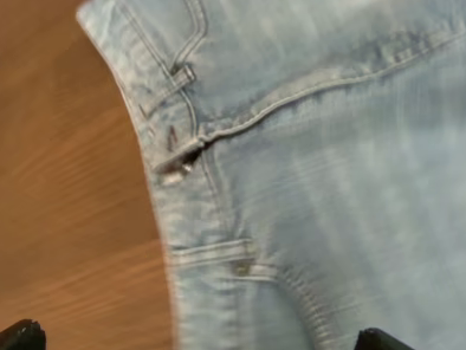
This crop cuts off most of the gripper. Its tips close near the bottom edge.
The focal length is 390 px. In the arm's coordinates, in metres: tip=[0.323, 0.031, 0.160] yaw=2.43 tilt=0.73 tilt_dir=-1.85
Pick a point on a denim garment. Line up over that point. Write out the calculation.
Denim garment: at (357, 117)
Spot straight below the gripper: (290, 305)
Error right in the image: about 0.049 m
Error up in the image: about 0.125 m
Image right, in the arm's axes = (cos(yaw), sin(yaw)) = (cos(2.43), sin(2.43)) = (-0.757, 0.653)
Image up, in the arm's axes = (-sin(yaw), cos(yaw)) = (-0.653, -0.757)
Move = error right * image right + error up * image up = 0.049 * (-0.757, 0.653) + 0.125 * (-0.653, -0.757) = (-0.119, -0.063) m
Goal = tip + move = (0.323, 0.031) + (-0.119, -0.063) = (0.204, -0.032) m
Distance to move = sqrt((-0.119)^2 + (-0.063)^2) = 0.135 m
Lined up already (within 0.02 m)? 0.135 >= 0.02, so no
